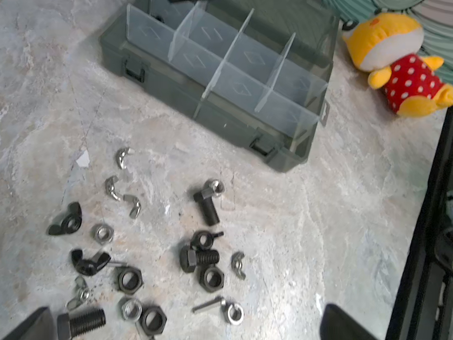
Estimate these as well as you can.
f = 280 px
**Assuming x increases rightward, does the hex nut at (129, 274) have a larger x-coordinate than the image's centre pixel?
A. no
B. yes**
A

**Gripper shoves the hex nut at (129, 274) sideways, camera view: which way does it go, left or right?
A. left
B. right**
A

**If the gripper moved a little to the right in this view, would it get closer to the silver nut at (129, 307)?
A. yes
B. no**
B

